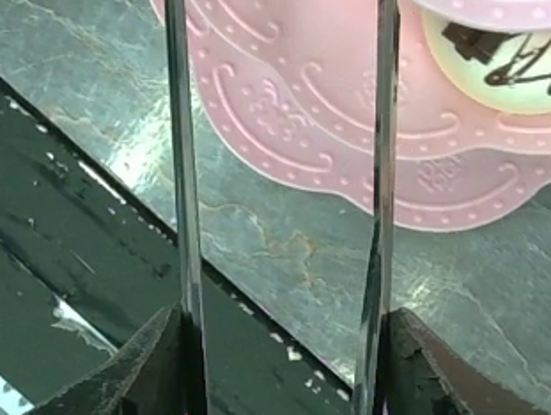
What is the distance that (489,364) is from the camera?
1.106 feet

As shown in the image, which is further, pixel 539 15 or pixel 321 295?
pixel 321 295

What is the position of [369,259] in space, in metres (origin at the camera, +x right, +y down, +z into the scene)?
(0.046, 0.026, 0.340)

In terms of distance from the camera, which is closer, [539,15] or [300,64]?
[539,15]

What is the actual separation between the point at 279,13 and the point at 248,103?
0.101m

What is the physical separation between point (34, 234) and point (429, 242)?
0.200 meters

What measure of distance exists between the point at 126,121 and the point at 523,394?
240mm

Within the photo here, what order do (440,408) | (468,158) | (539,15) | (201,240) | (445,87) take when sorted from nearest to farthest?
(440,408) → (539,15) → (445,87) → (468,158) → (201,240)

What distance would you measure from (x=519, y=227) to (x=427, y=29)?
15.7 cm

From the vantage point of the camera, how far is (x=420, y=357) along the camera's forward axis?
0.368ft

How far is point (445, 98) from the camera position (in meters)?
0.226

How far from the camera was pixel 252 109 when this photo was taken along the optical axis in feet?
1.087

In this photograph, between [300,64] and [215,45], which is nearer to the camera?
[300,64]

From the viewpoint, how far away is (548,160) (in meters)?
0.318

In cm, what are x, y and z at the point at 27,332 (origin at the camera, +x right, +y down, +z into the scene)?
(-12.8, 6.5, 35.8)

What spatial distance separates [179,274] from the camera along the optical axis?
13.74 inches

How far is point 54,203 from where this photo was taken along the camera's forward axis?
1.171ft

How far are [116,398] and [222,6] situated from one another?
164 millimetres

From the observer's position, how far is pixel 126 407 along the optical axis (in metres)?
0.093

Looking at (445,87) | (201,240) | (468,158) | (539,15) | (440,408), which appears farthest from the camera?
(201,240)

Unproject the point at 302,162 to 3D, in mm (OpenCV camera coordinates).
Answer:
(13, -21, 328)

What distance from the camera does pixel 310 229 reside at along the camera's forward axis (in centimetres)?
34.5

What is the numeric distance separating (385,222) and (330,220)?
3.1 centimetres
